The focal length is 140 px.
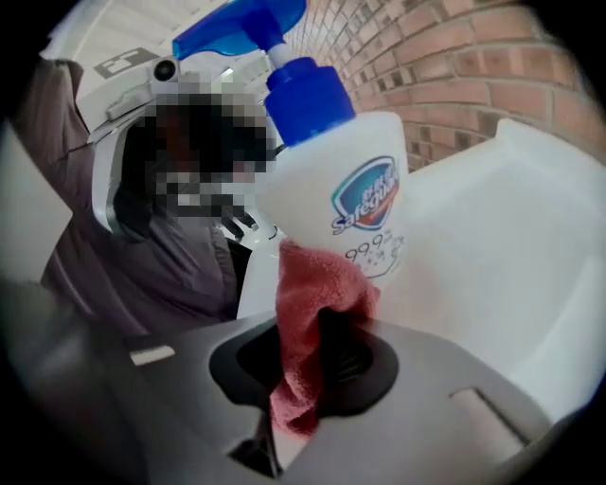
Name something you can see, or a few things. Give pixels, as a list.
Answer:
- red cloth [312, 283]
- dispenser [350, 189]

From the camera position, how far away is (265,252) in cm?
18.5

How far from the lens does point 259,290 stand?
153mm

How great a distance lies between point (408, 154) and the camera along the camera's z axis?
17.63 inches

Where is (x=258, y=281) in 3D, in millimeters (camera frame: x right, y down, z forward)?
(-55, 51, 162)

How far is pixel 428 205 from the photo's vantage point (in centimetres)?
13.0

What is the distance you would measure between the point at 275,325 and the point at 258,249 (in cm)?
13.1

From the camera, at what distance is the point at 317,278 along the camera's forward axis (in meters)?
0.081

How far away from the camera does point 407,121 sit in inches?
13.42

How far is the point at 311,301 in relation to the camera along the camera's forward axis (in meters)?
0.076

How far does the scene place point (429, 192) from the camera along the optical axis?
13.3cm

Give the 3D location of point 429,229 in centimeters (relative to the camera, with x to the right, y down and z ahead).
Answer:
(12.6, -0.9, 11.8)
